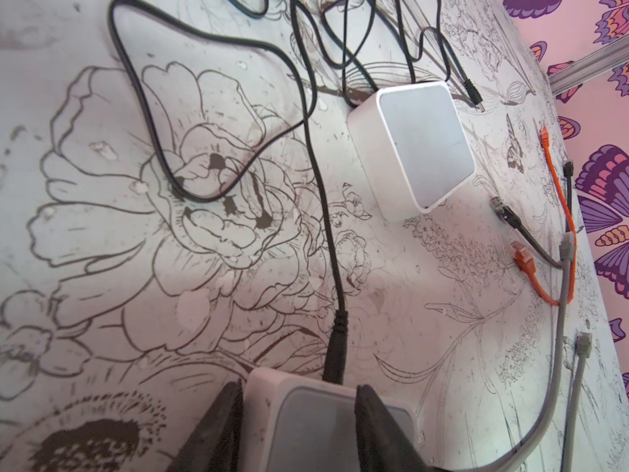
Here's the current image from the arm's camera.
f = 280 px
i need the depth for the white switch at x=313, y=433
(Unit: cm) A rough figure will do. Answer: Approx. 8cm.
